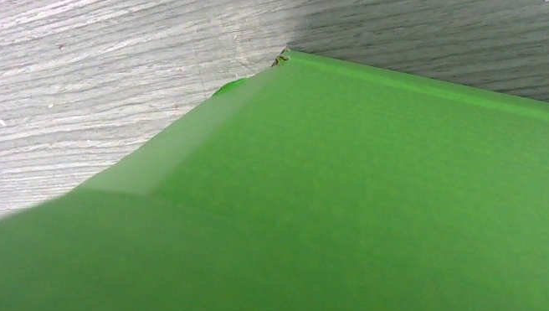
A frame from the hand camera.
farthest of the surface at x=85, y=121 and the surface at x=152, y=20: The surface at x=85, y=121
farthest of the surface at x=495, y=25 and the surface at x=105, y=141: The surface at x=105, y=141
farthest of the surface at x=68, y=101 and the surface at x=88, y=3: The surface at x=68, y=101
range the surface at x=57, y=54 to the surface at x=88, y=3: 3cm
